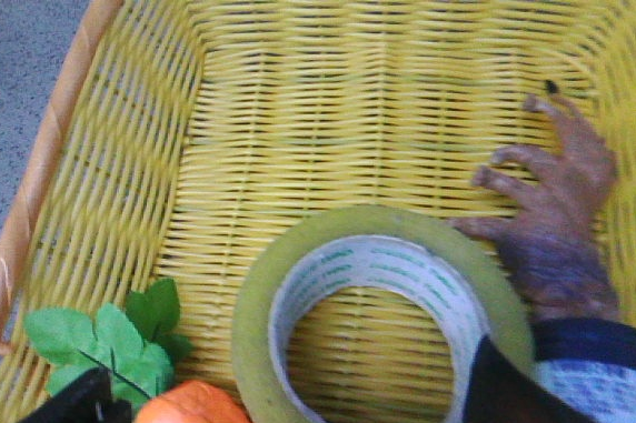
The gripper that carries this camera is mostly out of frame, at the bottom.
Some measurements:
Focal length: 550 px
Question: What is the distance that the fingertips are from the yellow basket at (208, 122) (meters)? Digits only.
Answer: 0.235

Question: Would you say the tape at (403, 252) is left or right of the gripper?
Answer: right

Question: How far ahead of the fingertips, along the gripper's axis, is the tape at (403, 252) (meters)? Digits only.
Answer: 0.118

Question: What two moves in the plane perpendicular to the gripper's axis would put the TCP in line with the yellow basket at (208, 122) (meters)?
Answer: 0.048 left and 0.030 up

